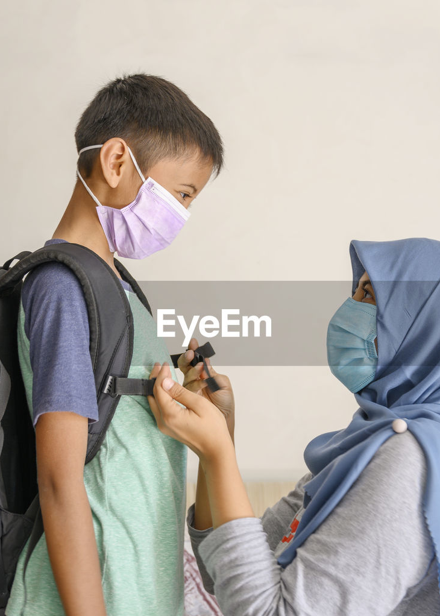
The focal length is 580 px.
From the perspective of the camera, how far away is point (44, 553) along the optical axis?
0.81 meters

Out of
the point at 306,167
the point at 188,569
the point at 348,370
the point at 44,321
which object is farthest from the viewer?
the point at 306,167

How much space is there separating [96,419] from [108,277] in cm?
20

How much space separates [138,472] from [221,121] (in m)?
1.50

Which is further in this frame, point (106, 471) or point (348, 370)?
point (348, 370)

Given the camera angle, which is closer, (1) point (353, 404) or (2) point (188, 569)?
(2) point (188, 569)

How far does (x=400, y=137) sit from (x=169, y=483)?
1.66m

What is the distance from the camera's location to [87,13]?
1990mm

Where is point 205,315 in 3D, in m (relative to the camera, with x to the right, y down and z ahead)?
(-0.05, 0.03, 2.09)

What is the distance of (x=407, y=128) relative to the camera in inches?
82.4

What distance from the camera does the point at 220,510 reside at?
856mm

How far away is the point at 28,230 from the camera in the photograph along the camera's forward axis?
1987 millimetres

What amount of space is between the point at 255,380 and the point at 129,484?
131cm

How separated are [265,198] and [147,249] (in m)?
1.11

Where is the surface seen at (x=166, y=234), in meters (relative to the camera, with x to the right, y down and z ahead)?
(-0.09, -0.13, 1.03)

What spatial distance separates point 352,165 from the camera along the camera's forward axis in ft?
6.85

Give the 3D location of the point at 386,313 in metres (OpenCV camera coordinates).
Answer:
(0.28, 0.01, 0.99)

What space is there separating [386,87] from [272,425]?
4.18 ft

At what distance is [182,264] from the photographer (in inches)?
80.7

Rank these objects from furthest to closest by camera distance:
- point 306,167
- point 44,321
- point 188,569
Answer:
point 306,167 → point 188,569 → point 44,321

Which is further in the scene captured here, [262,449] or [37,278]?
[262,449]

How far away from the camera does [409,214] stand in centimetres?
210

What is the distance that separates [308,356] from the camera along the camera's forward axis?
2126mm
